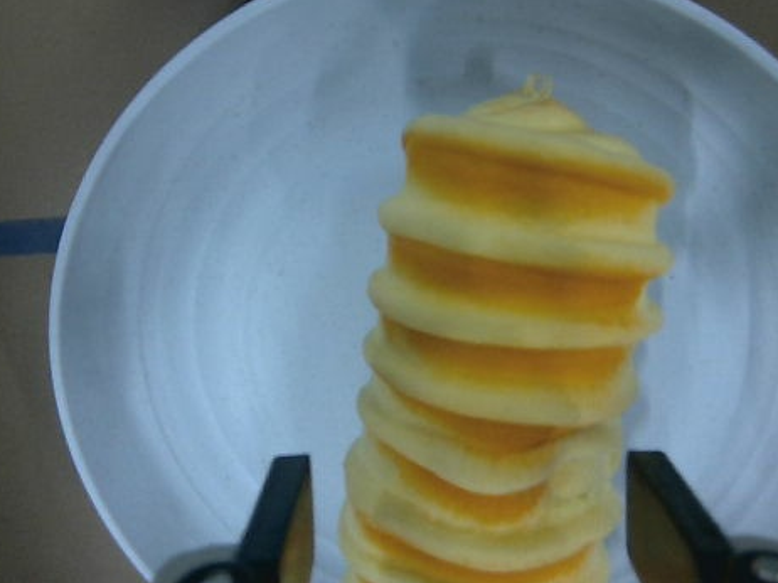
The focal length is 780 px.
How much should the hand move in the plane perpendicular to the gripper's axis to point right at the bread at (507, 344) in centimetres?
right 0.7, up 3.2

